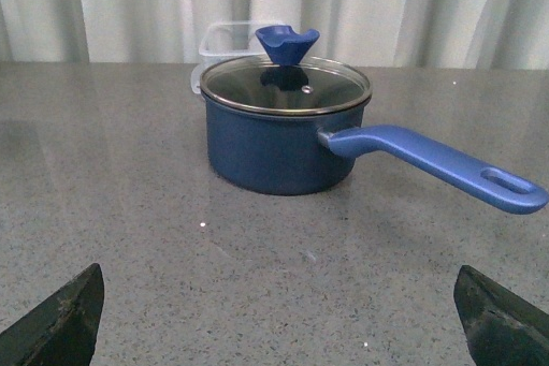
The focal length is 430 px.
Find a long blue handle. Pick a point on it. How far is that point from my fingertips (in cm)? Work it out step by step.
Where the fingertips would meet: pixel (269, 276), depth: about 10.0 cm
Long blue handle: pixel (433, 165), depth: about 27.6 cm
Forward = object depth - fingertip depth = 27.6 - 10.0 = 17.6 cm
Right of the fingertips: about 12.0 cm
Down from the fingertips: about -3.2 cm
Straight-line distance = sqrt(forward^2 + right^2 + down^2) = sqrt(17.6^2 + 12.0^2 + (-3.2)^2) = 21.5 cm
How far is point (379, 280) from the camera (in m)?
0.32
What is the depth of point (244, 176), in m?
0.42
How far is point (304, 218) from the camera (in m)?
0.39
